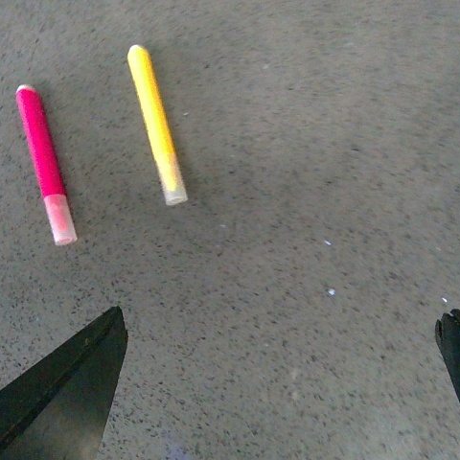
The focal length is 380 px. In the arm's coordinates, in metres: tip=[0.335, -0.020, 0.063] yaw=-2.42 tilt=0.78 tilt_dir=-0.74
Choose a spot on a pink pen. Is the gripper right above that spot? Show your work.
Pink pen: at (29, 101)
Going straight down, the gripper lands at: (279, 328)
Gap right in the picture ≈ -0.190 m
Gap up in the picture ≈ 0.167 m
Picture right, in the arm's axes = (cos(yaw), sin(yaw)) = (cos(-2.42), sin(-2.42)) = (-0.751, -0.661)
Picture up, in the arm's axes = (-sin(yaw), cos(yaw)) = (0.661, -0.751)
Move = gap right · picture right + gap up · picture up = -0.190 · (-0.751, -0.661) + 0.167 · (0.661, -0.751) = (0.253, 0.000) m
New position = tip + move = (0.335, -0.020) + (0.253, 0.000) = (0.588, -0.020) m
Distance to move = √(0.253² + 0.000²) = 0.253 m
Lined up (within 0.02 m)? 0.253 ≥ 0.02, so no
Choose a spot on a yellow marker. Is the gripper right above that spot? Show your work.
Yellow marker: at (140, 62)
Going straight down, the gripper lands at: (279, 328)
Gap right in the picture ≈ -0.104 m
Gap up in the picture ≈ 0.197 m
Picture right, in the arm's axes = (cos(yaw), sin(yaw)) = (cos(-2.42), sin(-2.42)) = (-0.751, -0.661)
Picture up, in the arm's axes = (-sin(yaw), cos(yaw)) = (0.661, -0.751)
Move = gap right · picture right + gap up · picture up = -0.104 · (-0.751, -0.661) + 0.197 · (0.661, -0.751) = (0.208, -0.079) m
New position = tip + move = (0.335, -0.020) + (0.208, -0.079) = (0.543, -0.099) m
Distance to move = √(0.208² + (-0.079)²) = 0.222 m
Lined up (within 0.02 m)? 0.222 ≥ 0.02, so no
